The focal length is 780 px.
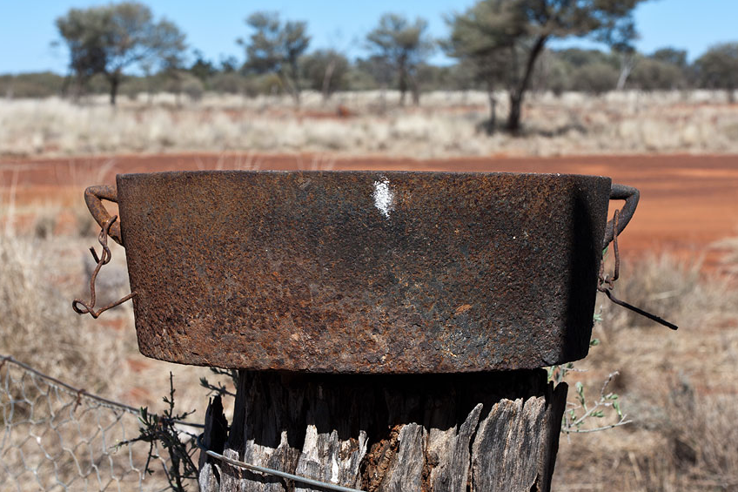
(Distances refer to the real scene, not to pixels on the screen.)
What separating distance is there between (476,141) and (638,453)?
56.6ft

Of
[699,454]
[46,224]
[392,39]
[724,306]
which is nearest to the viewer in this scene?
[699,454]

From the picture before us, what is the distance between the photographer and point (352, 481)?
4.15 feet

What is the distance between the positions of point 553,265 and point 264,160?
15656 millimetres

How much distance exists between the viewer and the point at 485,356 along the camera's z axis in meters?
1.14

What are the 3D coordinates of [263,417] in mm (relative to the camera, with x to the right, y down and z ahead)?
(-181, 293, 1330)

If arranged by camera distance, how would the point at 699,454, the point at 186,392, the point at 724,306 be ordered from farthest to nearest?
the point at 724,306 > the point at 186,392 > the point at 699,454

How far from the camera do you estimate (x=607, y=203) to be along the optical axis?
4.15ft

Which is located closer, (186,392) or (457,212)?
(457,212)

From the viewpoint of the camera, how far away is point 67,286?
17.2ft

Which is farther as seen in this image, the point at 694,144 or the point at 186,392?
the point at 694,144

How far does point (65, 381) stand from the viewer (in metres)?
3.72

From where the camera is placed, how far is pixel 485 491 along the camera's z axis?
4.20ft

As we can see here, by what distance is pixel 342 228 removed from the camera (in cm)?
108

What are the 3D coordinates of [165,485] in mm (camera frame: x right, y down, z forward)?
(-813, 958, 3115)

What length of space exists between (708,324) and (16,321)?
417cm

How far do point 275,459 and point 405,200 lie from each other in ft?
1.71

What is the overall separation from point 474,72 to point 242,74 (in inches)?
1104

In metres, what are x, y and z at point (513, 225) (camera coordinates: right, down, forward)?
(0.20, -0.03, 1.10)

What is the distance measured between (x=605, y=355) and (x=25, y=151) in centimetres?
1637

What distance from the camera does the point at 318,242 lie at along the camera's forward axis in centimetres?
108

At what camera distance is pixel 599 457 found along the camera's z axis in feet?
10.9

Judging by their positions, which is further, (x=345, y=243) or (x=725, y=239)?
(x=725, y=239)
